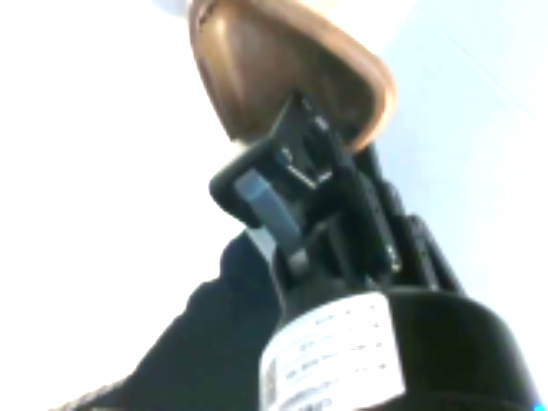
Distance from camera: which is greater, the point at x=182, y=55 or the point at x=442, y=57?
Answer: The point at x=442, y=57.
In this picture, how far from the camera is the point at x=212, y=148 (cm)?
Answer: Approximately 55.1cm.
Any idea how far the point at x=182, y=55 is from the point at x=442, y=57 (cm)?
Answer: Approximately 74.8cm.
